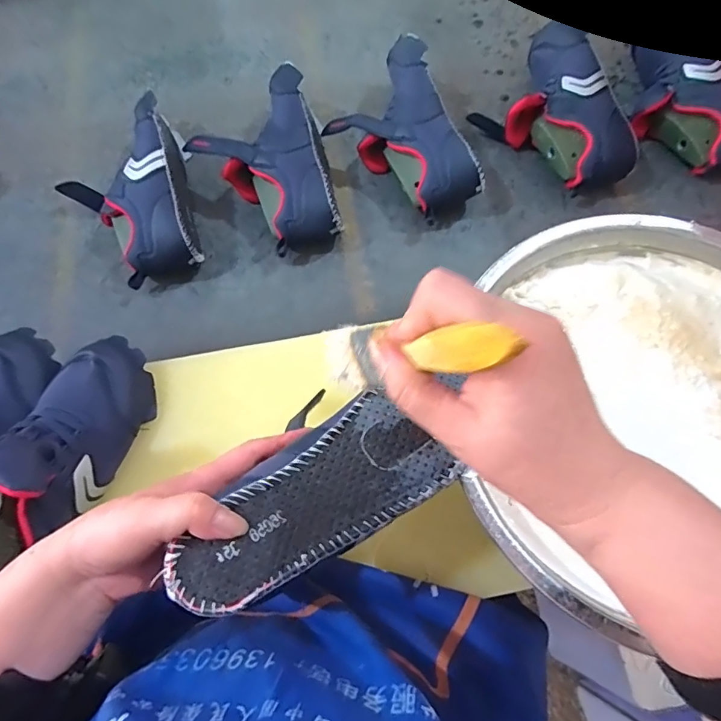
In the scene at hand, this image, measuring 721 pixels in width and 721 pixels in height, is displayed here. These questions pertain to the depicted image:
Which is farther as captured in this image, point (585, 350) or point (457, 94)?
point (457, 94)

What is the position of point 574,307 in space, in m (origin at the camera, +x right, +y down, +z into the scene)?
(0.194, -0.048, 0.428)

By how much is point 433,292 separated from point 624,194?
0.55m

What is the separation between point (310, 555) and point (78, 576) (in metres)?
0.14

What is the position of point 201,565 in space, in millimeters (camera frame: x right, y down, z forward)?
(-92, 119, 274)

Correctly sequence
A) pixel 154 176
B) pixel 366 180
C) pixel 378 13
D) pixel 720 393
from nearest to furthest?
pixel 720 393 → pixel 154 176 → pixel 366 180 → pixel 378 13

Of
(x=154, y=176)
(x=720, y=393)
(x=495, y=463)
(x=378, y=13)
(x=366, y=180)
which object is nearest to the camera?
(x=495, y=463)

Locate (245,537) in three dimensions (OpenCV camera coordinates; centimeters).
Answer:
(-6.8, 10.5, 28.2)

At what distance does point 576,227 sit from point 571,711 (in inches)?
41.63

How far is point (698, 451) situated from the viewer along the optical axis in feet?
1.25

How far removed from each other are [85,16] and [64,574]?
0.86 meters

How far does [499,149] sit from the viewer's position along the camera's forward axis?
639 mm

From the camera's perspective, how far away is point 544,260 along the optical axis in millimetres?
424

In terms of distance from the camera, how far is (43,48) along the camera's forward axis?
725 millimetres

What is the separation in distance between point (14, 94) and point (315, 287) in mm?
534

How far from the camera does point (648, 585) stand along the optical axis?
19.4 centimetres

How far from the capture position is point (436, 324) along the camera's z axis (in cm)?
20.7

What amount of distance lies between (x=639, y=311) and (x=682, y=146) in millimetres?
336

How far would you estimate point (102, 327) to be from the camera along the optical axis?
542 mm

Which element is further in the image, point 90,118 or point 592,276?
point 90,118

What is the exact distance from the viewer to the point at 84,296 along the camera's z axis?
563mm

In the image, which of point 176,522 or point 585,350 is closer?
point 176,522

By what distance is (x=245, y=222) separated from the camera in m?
0.60
